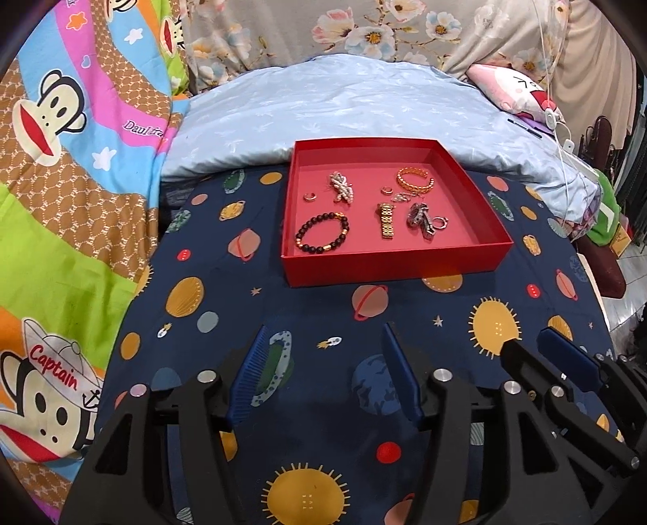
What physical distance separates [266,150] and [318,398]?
14.43 inches

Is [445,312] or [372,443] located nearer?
[372,443]

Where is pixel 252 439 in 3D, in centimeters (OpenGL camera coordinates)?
(-5.9, -14.6, -16.1)

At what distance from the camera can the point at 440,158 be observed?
35.1cm

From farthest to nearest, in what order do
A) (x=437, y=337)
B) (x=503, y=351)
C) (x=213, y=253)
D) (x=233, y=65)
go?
1. (x=233, y=65)
2. (x=213, y=253)
3. (x=437, y=337)
4. (x=503, y=351)

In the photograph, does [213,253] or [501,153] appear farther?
[501,153]

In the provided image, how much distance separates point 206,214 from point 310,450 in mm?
334

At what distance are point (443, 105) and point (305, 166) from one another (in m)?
0.504

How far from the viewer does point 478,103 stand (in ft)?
2.086

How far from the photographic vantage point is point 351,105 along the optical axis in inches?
19.64

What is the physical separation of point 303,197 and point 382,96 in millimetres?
473

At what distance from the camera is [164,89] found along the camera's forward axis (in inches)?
18.49

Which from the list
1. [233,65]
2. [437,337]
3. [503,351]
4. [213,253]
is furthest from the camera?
[233,65]

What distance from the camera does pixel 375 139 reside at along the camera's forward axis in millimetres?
356

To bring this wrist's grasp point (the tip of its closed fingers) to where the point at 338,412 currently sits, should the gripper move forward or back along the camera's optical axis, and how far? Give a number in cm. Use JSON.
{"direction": "forward", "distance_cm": 4.5}

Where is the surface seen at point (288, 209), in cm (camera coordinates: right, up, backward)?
(-3.7, 5.7, -26.3)

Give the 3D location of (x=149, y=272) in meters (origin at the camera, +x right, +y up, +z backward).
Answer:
(-0.236, -0.013, -0.277)

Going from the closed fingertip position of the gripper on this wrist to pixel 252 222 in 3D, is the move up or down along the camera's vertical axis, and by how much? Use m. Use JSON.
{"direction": "up", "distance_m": 0.088}

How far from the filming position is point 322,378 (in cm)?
19.4

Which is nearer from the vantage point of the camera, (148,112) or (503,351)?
(503,351)

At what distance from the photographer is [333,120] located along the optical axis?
43.9cm

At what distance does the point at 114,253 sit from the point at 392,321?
0.402 m

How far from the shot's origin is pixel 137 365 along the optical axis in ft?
0.645

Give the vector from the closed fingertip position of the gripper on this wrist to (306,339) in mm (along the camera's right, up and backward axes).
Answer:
(-15, -35, -86)

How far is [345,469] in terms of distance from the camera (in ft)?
0.474

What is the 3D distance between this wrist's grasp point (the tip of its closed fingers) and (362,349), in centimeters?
9.5

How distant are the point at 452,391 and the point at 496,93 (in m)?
1.090
